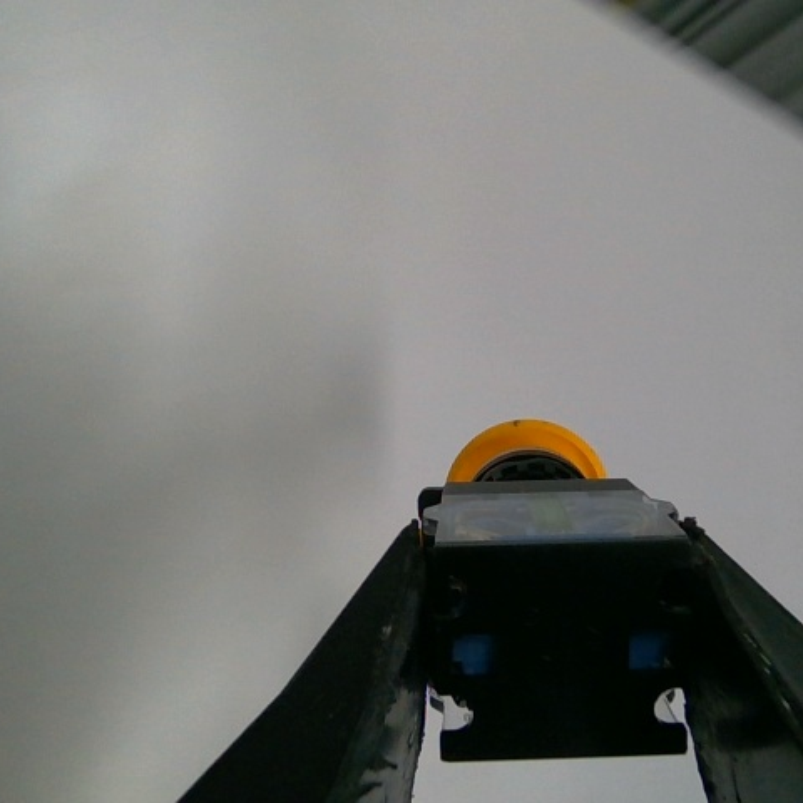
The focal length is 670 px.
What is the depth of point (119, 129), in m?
0.216
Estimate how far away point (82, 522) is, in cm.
18.4
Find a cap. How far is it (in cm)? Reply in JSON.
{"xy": [529, 450], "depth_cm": 13.1}
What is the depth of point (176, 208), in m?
0.221
